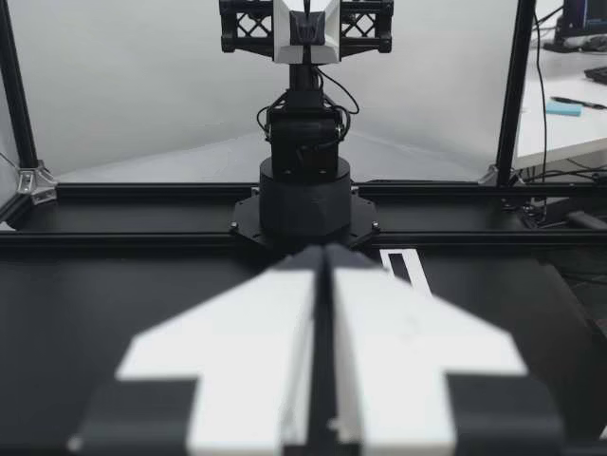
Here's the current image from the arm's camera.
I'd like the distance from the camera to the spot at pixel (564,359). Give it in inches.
Close to 22.4 in.
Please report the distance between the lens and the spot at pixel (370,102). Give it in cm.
I'd estimate 102.3 cm.
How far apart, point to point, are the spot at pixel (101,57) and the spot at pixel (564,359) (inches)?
That's roughly 30.7 in.
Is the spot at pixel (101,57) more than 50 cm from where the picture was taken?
Yes.
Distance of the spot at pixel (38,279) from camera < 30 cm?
No.
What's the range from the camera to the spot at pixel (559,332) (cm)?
60.5 cm.
